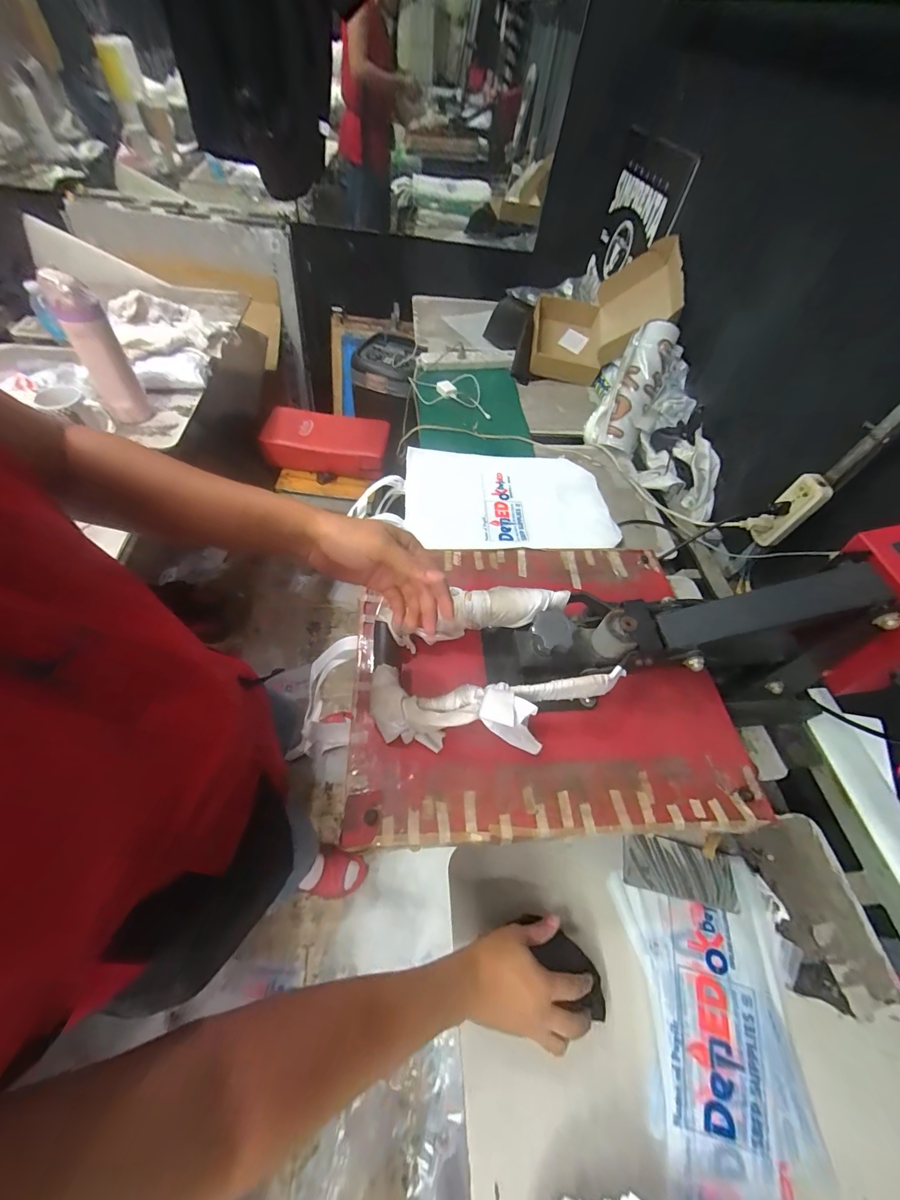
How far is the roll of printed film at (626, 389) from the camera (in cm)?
109.1
